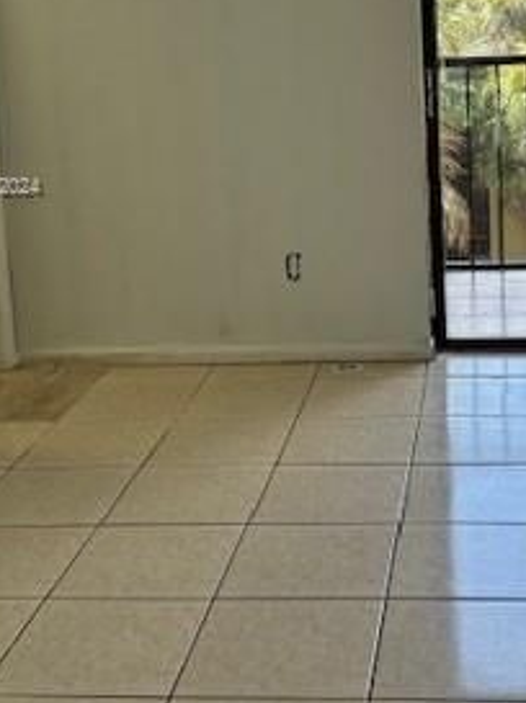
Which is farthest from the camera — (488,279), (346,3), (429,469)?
(488,279)

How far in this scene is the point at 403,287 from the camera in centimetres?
421

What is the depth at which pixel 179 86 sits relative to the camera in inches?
163

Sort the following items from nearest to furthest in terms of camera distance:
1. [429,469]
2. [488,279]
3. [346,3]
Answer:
[429,469] < [346,3] < [488,279]

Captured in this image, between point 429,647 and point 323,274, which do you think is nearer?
point 429,647

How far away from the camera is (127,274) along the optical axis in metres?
4.41

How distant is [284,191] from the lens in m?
4.20

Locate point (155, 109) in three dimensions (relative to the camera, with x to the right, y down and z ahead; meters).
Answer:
(-0.40, -0.91, 4.20)

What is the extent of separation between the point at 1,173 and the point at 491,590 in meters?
2.62

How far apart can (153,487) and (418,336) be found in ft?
4.46

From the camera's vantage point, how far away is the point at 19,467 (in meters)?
3.57

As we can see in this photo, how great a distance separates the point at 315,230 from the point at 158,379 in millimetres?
806

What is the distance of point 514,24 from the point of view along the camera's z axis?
4.29 m

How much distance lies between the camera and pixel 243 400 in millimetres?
3993

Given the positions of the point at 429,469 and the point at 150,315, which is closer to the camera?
the point at 429,469

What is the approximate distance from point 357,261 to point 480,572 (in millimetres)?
1771

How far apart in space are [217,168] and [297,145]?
318 mm

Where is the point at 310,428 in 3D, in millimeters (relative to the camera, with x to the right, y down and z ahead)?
(156, 241, 3676)

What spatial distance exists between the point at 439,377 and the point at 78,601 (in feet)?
5.80

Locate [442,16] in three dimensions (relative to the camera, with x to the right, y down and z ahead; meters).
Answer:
(0.69, -1.30, 4.20)

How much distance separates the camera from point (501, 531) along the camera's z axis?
2.86 meters

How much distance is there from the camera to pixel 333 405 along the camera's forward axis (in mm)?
3859

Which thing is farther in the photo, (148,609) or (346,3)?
(346,3)
